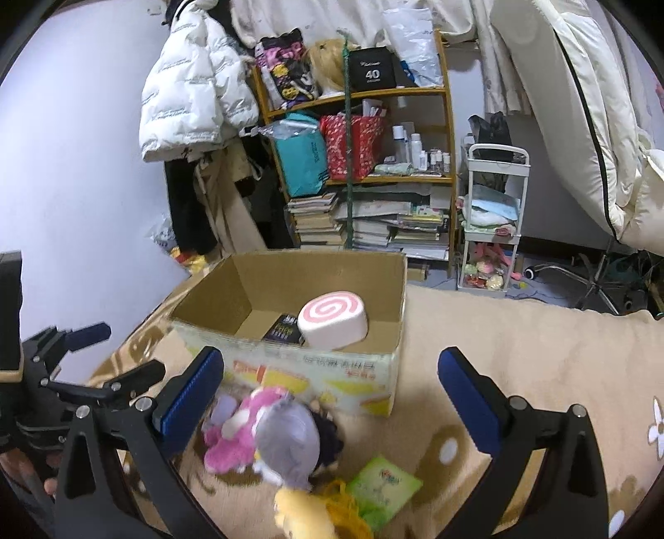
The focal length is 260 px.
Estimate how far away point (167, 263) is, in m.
1.128
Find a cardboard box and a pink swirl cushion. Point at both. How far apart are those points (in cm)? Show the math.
Cardboard box: at (375, 366), depth ≈ 17.8 cm
Pink swirl cushion: at (333, 318), depth ≈ 29.0 cm
Difference across the image ≈ 3.5 cm
Depth difference = 29.0 - 17.8 = 11.2 cm
Straight-line distance = √(difference across the image² + depth difference²) = √(3.5² + 11.2²) = 11.7 cm
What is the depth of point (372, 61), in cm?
62.5
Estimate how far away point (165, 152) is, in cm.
63.6
